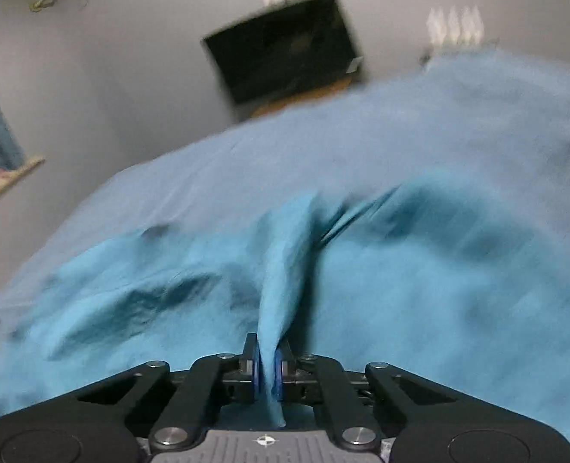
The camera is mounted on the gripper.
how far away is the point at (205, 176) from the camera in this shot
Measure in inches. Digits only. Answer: 25.5
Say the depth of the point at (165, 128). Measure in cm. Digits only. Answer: 205.4
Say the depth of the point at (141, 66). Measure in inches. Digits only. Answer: 71.6
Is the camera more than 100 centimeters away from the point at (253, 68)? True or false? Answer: True
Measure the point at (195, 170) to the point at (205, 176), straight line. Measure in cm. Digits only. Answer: 8.3
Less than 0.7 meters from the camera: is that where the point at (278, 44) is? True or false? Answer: False
